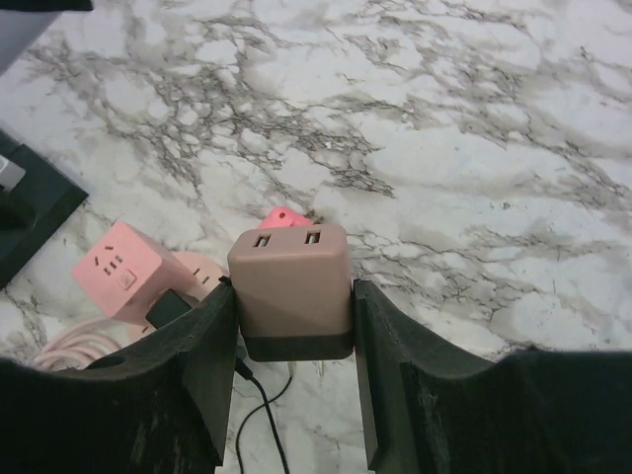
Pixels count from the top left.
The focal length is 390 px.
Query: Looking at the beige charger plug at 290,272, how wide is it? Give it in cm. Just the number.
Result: 3.8
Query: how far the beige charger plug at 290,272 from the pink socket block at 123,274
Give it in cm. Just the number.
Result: 21.9
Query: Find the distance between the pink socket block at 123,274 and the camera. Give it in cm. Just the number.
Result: 29.4
